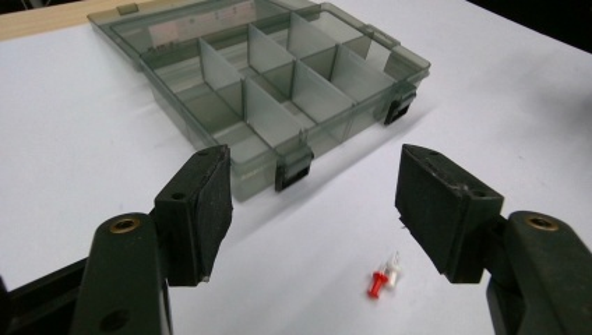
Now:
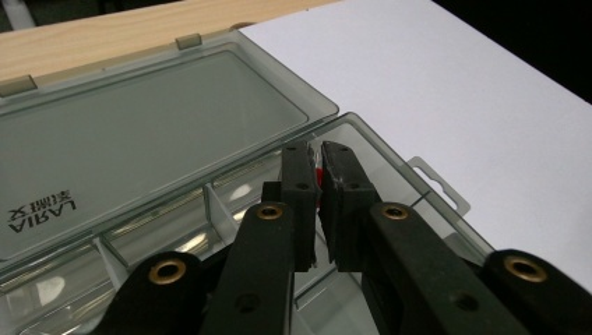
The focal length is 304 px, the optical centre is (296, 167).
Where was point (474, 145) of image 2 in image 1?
[416, 38]
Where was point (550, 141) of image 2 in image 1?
[474, 37]
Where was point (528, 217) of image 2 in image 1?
[452, 70]
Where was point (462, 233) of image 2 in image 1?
[394, 50]
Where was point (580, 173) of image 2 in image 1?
[493, 52]
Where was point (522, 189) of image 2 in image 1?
[450, 58]
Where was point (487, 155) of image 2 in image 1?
[426, 43]
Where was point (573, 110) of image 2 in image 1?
[495, 23]
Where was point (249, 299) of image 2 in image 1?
on the gripper
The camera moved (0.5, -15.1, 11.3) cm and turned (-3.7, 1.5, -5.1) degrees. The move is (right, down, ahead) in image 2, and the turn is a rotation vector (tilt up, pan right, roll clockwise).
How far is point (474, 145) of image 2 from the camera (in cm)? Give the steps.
Match in image 1: (416, 38)
Lens distortion: small
Corrected for the turn = (416, 38) rotated by (3.7, -1.5, 5.1) degrees = (422, 27)
Disparity in y = 27 - 145 = -118 px
Pixels from centre = 27 - 167 = -140 px
Depth = (focal length * move down - pixels from centre * move ahead) / disparity = (304 * (-15.1) - (-140) * 11.3) / (-118) = (-4590.4 - (-1582)) / (-118) = -3008.4 / (-118) = 25.5 cm
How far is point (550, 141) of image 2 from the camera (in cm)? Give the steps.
Match in image 1: (474, 37)
Lens distortion: small
Corrected for the turn = (474, 37) rotated by (3.7, -1.5, 5.1) degrees = (480, 32)
Disparity in y = 32 - 141 = -109 px
Pixels from centre = 32 - 167 = -135 px
Depth = (focal length * move down - pixels from centre * move ahead) / disparity = (304 * (-15.1) - (-135) * 11.3) / (-109) = (-4590.4 - (-1525.5)) / (-109) = -3064.9 / (-109) = 28.1 cm
